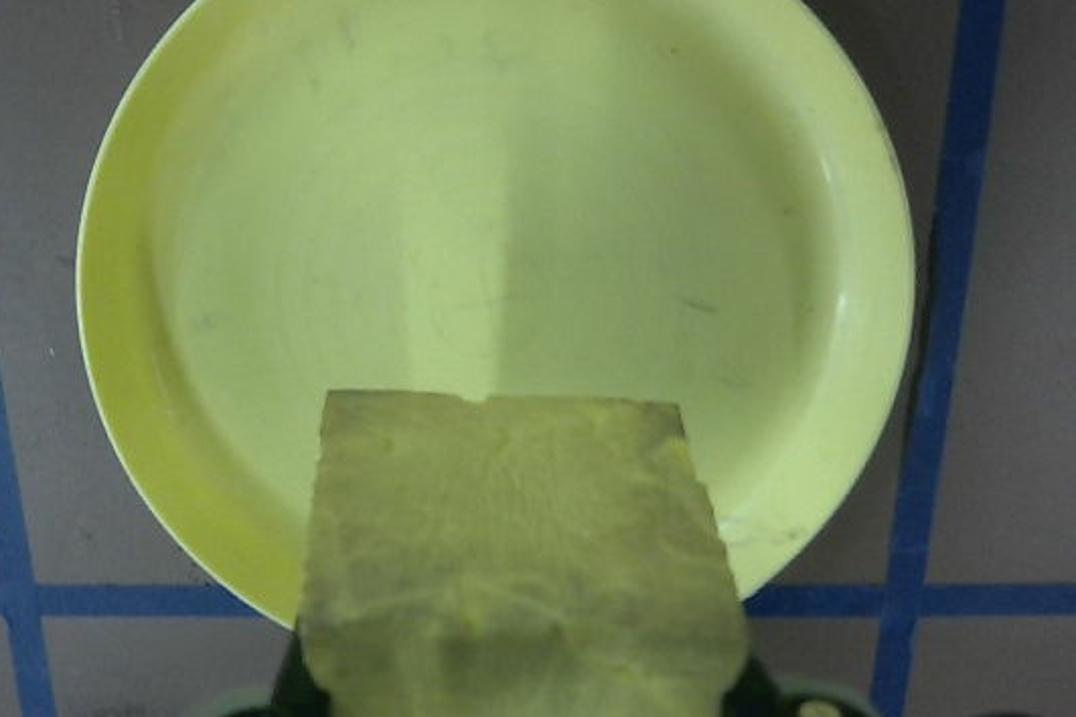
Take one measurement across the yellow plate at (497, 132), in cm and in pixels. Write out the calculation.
Physical size ≈ 18.4 cm
Opposite edges: (80, 270), (907, 216)
Size in pixels = √((907 - 80)² + (270 - 216)²) = 829 px
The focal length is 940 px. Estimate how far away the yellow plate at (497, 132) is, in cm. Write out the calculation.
Distance = focal length · physical size / size in pixels = 940 · 18.4 / 829 = 20.9 cm
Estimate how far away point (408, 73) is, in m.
0.211
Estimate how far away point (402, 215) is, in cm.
22.1
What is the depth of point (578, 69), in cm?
21.0
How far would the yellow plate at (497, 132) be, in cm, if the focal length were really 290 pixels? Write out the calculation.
Distance = focal length · physical size / size in pixels = 290 · 18.4 / 829 = 6.4 cm
